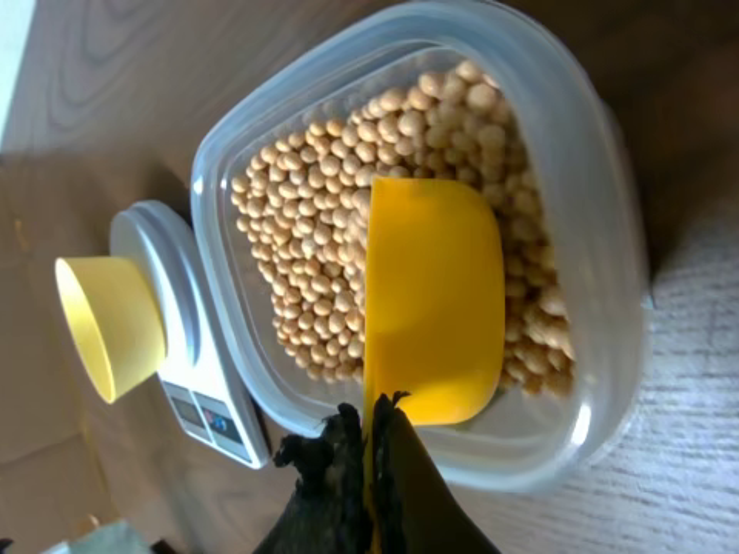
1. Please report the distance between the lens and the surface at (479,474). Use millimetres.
122
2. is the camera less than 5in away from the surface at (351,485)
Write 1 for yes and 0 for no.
1
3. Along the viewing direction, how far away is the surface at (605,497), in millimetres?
186
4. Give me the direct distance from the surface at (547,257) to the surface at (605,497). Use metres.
0.116
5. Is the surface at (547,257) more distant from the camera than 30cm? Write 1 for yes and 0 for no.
0
